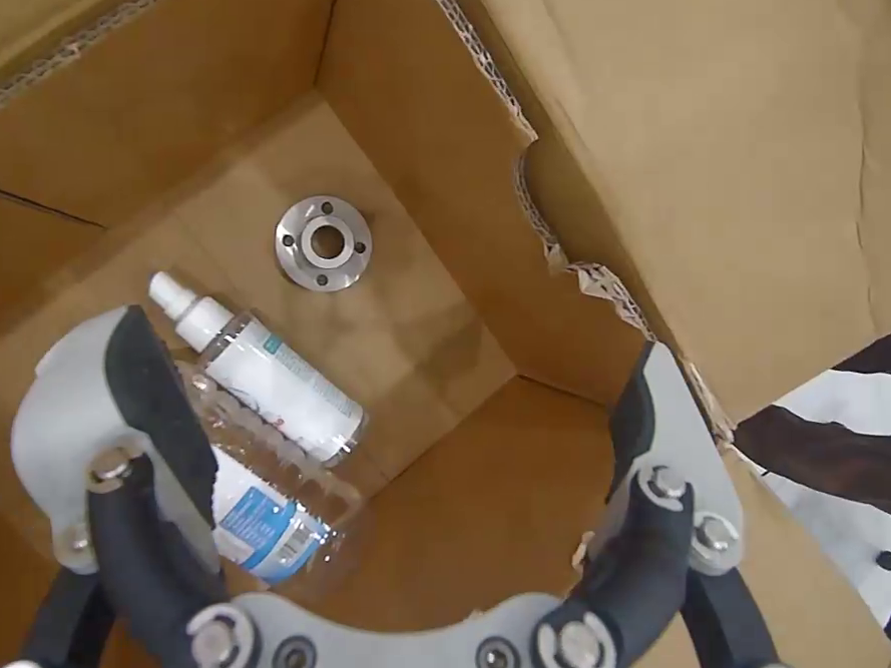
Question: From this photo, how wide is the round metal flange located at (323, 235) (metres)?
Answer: 0.057 m

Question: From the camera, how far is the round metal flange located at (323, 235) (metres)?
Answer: 0.274 m

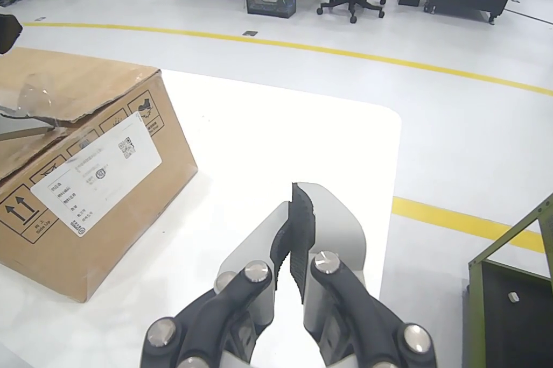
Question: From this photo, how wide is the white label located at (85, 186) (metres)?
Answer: 0.071 m

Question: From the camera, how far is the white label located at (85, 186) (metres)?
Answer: 0.260 m

